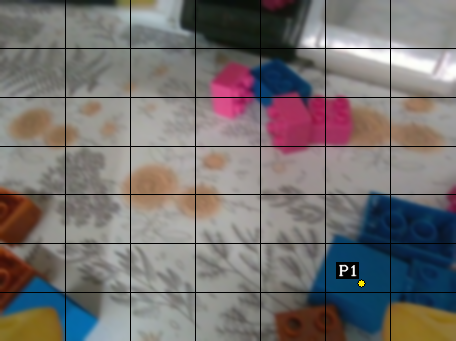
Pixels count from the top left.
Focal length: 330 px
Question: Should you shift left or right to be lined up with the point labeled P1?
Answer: Confirmed: right.

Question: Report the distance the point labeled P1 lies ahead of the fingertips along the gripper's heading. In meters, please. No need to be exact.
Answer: Approx. 0.06 m.

